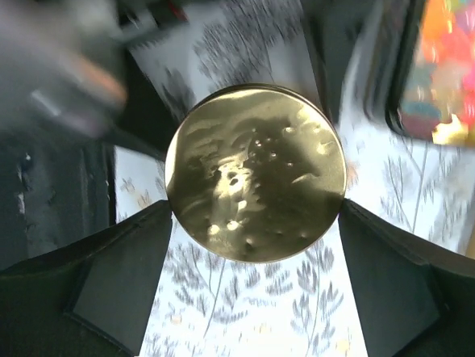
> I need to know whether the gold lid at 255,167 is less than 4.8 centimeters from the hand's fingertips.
Yes.
